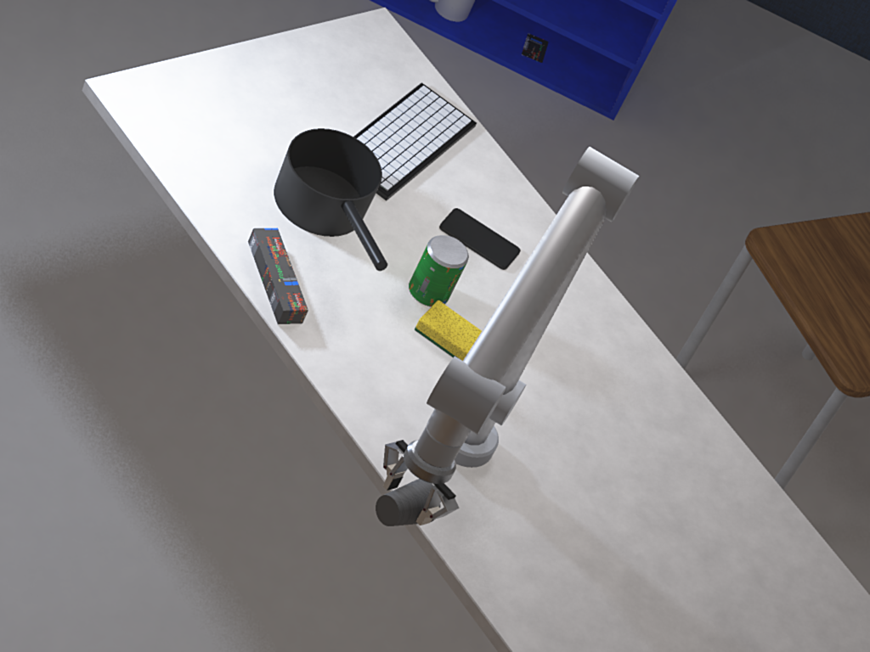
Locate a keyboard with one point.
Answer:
(413, 136)

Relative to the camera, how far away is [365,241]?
441.6cm

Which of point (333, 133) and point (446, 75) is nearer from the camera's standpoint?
point (333, 133)

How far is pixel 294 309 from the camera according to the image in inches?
171.86

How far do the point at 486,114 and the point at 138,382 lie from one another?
127.5 cm

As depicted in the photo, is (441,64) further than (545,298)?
Yes

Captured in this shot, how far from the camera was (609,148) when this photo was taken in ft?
20.227

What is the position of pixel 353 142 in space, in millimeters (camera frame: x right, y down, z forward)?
(-142, -320, 4604)

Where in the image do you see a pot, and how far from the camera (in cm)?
(330, 186), 463.4 cm

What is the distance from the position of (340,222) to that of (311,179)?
13.6 cm

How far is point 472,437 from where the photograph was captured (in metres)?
4.282

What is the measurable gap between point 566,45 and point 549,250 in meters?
2.630

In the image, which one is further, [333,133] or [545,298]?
[333,133]

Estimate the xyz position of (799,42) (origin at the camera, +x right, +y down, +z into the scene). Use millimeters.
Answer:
(920, -715, 6682)

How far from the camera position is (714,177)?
6.221 m

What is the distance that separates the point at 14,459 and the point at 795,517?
1.496 m

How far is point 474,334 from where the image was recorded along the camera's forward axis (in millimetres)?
4475

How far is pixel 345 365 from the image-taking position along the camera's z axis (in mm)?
4370

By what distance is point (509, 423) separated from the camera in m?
4.405
